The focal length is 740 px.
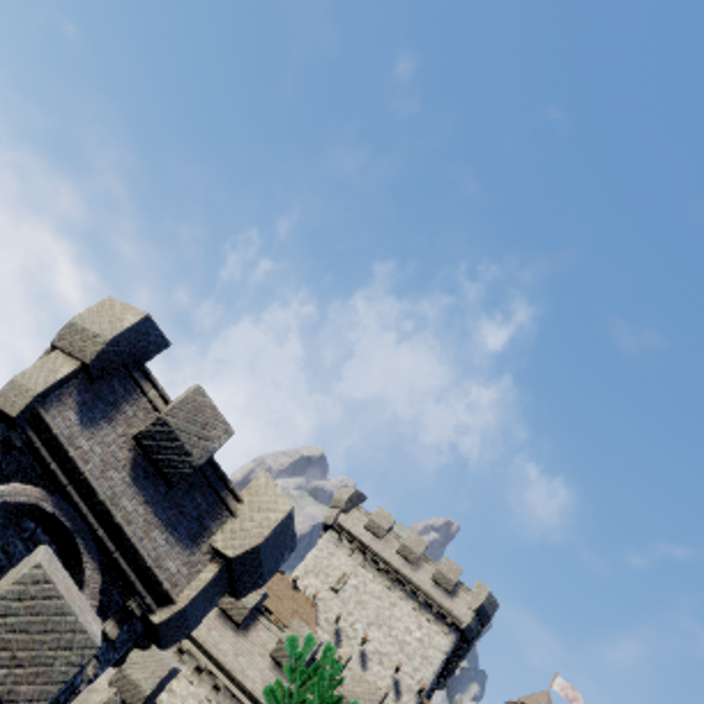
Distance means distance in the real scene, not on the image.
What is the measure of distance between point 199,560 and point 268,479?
2.42 metres

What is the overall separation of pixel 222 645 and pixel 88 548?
1957 centimetres

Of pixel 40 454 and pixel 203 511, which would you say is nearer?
pixel 40 454

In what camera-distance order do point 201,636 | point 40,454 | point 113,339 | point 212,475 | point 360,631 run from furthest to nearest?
point 360,631 > point 201,636 > point 212,475 > point 113,339 > point 40,454

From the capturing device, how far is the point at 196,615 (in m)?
15.5

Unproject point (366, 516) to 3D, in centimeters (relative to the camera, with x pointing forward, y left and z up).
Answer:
(5232, -48, -1054)

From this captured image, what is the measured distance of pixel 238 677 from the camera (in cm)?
3174

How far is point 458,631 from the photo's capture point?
161 feet

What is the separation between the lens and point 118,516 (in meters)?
14.9

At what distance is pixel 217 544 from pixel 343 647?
33546 mm

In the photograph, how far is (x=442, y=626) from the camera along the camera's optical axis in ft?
161

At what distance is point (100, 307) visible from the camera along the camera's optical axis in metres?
16.2

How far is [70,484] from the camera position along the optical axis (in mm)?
14595

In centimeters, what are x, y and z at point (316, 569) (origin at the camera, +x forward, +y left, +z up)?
(4954, 276, -1329)

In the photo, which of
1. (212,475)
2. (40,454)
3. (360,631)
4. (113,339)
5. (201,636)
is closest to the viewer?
(40,454)

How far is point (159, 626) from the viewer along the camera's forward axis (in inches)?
584

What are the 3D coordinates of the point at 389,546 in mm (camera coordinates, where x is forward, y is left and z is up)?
(51347, -1930, -12146)

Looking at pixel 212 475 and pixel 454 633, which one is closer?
pixel 212 475

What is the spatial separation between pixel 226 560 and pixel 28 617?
688cm

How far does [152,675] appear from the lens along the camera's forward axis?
26.5 m

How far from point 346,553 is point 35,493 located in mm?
38248

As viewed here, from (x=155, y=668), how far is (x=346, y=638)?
72.9 feet

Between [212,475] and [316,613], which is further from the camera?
[316,613]
